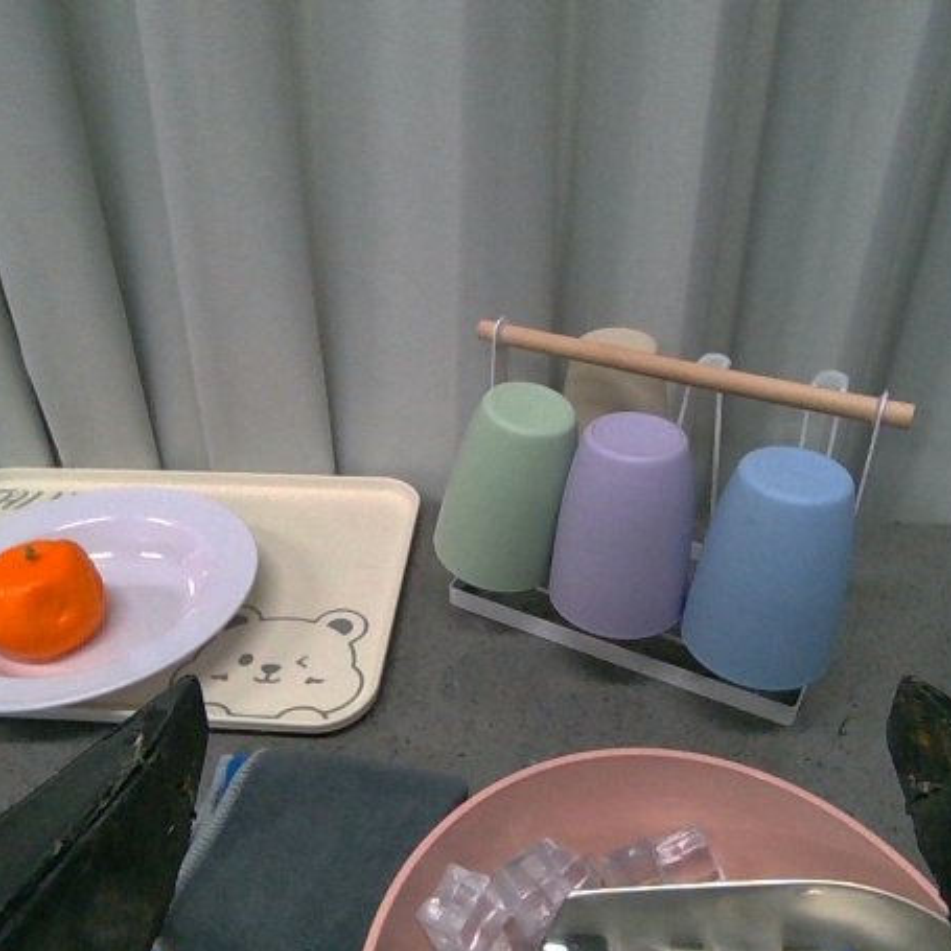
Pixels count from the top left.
<question>Euclidean distance, fingertips → the pink bowl at [483, 834]? Round it.</question>
<answer>23 cm away.</answer>
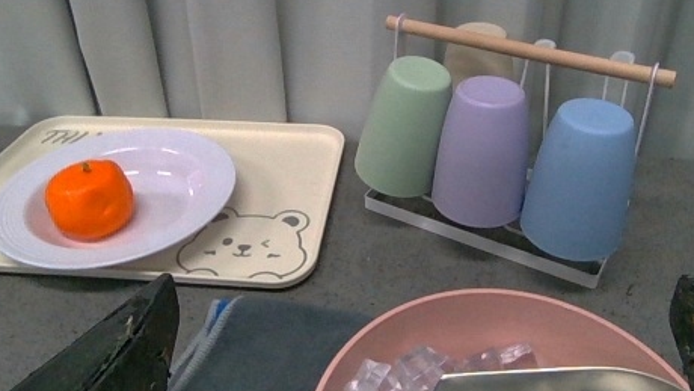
<question>Euclidean distance, fingertips → the shiny metal scoop at [572, 390]? Round it.</question>
<answer>24 cm away.</answer>
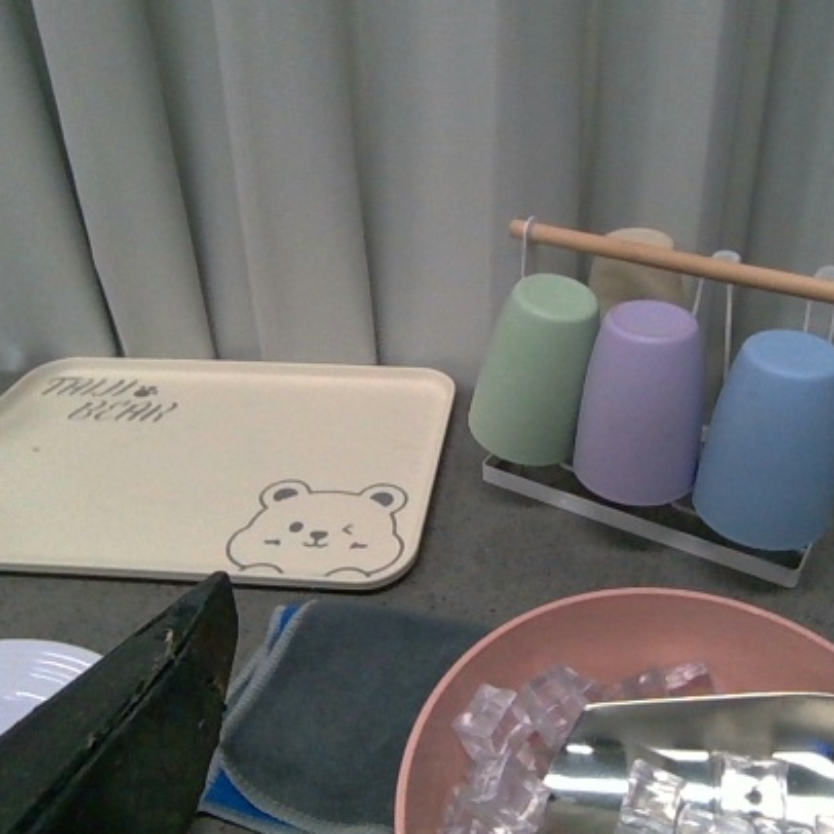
<question>Euclidean distance, fingertips → the metal scoop at [775, 791]? Round it.</question>
<answer>24 cm away.</answer>
